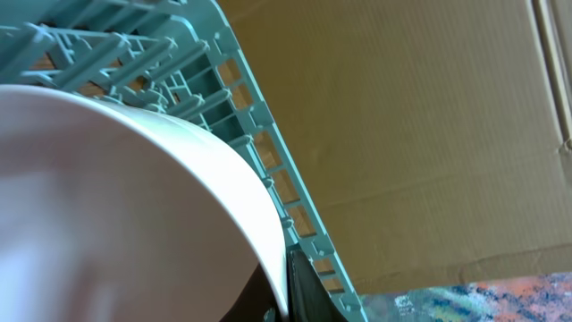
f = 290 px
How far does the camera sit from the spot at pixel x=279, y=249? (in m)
0.086 m.
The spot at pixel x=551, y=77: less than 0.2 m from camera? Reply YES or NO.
NO.
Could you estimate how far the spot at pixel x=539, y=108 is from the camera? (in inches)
15.7 in.
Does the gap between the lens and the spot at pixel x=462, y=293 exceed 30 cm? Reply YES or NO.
YES.
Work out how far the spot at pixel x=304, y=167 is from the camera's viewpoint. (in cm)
53.2 cm.
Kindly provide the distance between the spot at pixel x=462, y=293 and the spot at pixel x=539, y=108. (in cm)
34.4 cm.
